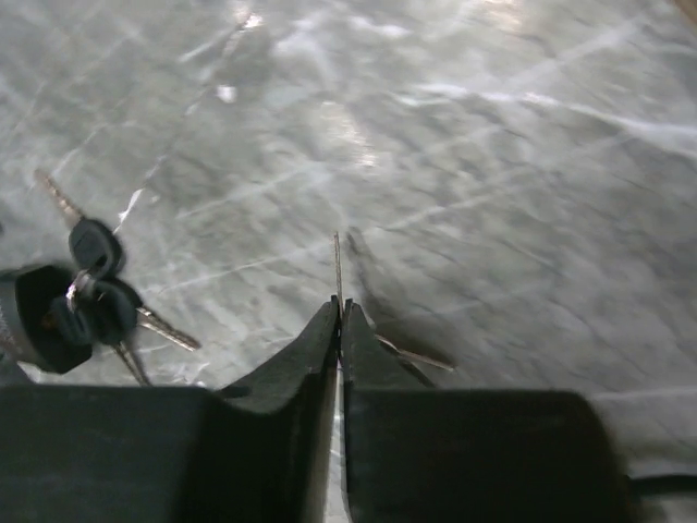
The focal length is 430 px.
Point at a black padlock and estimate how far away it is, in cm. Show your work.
Position in the image: (33, 340)
Edges: (45, 266), (45, 371)
Apparent span = 371 − 266 = 105 px
True span ≈ 5.6 cm
Depth = focal length × true span ÷ apparent span = 430 × 5.6 ÷ 105 = 22.9 cm
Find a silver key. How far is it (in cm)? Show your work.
Position in the image: (71, 213)
Edges: (41, 170), (77, 222)
Apparent span = √((77 − 41)² + (222 − 170)²) = 63 px
True span ≈ 3.1 cm
Depth = focal length × true span ÷ apparent span = 430 × 3.1 ÷ 63 = 21.2 cm
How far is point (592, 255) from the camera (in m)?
0.13
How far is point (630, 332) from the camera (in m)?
0.13
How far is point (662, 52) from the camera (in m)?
0.11
